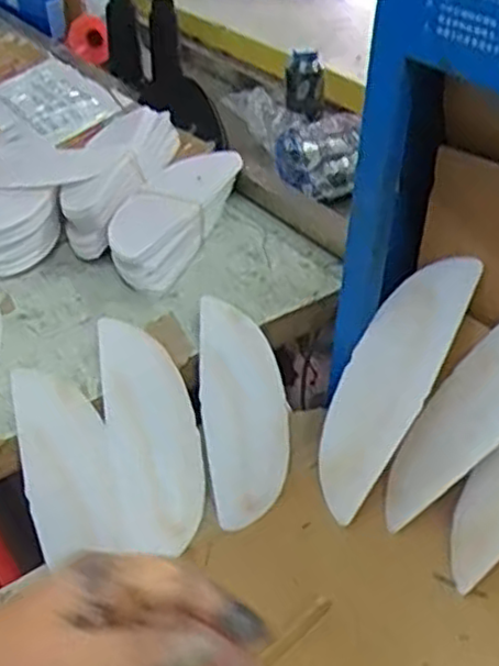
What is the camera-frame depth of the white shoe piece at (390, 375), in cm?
59.6
